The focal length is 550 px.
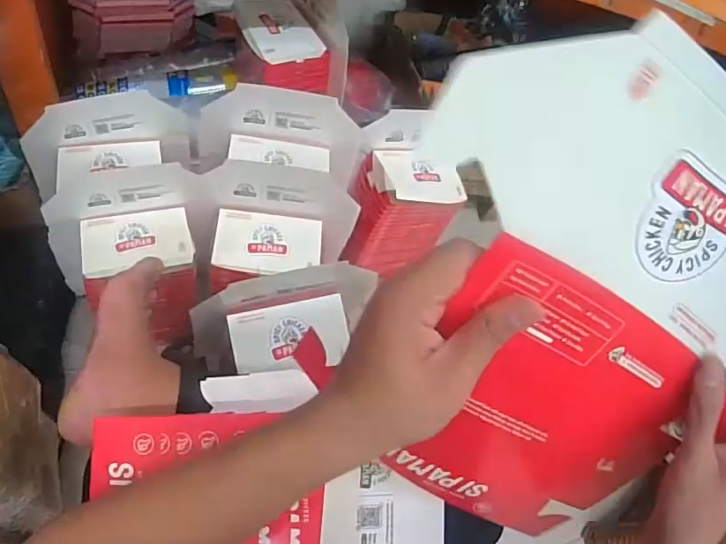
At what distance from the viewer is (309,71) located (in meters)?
0.875

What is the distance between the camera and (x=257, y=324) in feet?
2.592

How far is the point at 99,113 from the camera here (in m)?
0.774

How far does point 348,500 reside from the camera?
0.490 meters

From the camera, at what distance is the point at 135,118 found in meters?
0.803

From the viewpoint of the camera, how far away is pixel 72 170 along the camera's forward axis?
77.3 cm

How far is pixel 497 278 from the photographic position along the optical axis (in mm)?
267

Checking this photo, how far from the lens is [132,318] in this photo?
0.556 m

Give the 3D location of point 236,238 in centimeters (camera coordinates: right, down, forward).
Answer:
(-20.5, -5.5, 87.4)

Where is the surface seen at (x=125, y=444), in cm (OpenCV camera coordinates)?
(-18.1, 13.8, 38.3)

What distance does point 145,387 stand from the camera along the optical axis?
52.1cm

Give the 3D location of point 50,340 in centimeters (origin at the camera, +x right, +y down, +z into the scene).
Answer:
(-59.2, 13.2, 91.3)
